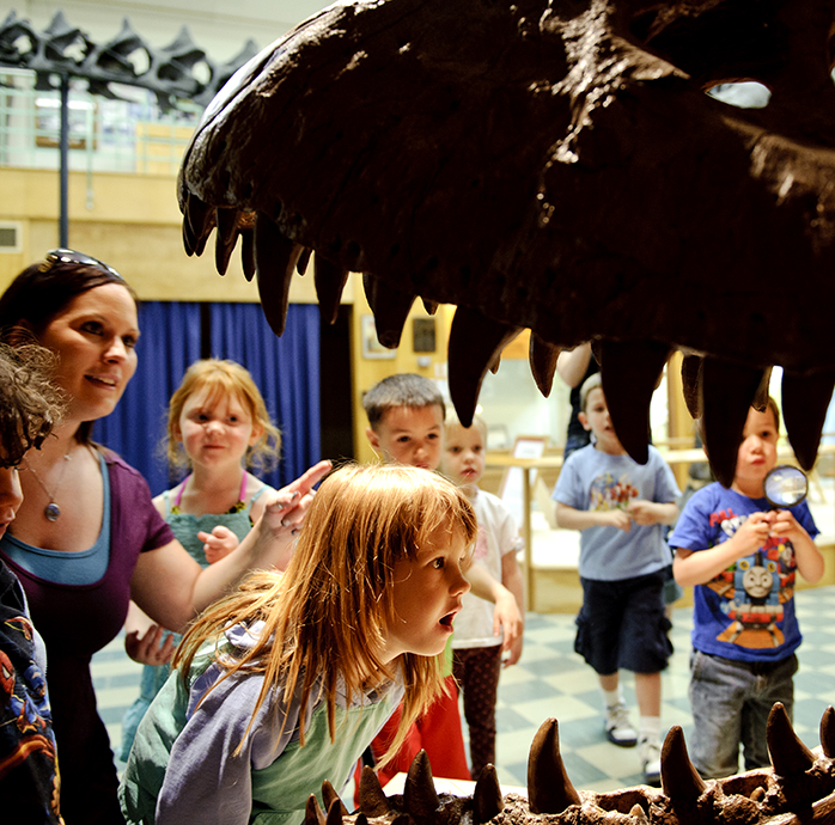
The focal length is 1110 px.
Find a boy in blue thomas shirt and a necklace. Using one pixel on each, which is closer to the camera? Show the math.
Boy in blue thomas shirt: at (742, 603), depth ≈ 239.0 cm
Necklace: at (52, 505), depth ≈ 169.6 cm
Comparison: 169.6 < 239.0
Closer: necklace
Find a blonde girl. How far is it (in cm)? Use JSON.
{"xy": [203, 495], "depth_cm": 232.5}
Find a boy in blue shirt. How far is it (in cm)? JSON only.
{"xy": [622, 570], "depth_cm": 294.5}
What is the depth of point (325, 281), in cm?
129.0
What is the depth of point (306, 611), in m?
1.53
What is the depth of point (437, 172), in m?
1.24
